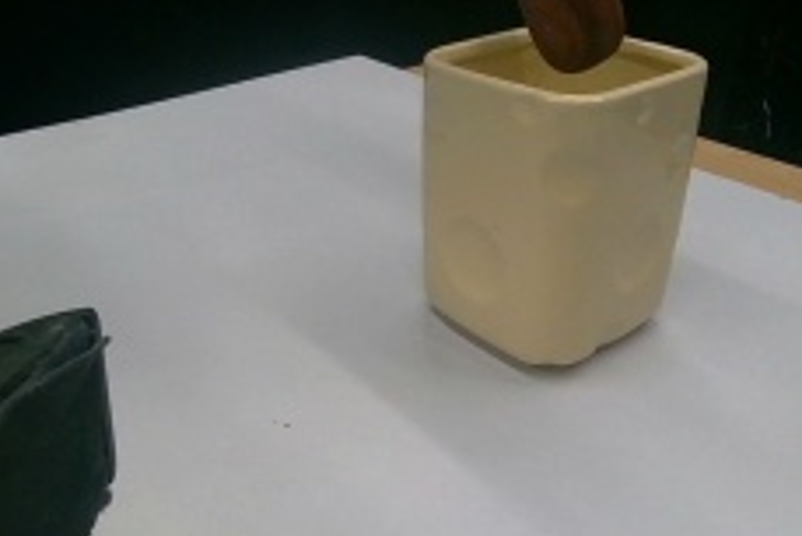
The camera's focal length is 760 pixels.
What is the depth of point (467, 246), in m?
0.285
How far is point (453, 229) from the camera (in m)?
0.289
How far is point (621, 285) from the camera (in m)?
0.281
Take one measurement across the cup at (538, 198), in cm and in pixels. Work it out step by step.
True span ≈ 9.7 cm
Opposite edges: (421, 188), (679, 211)
Apparent span = sqrt((679 - 421)^2 + (211 - 188)^2) = 259 px
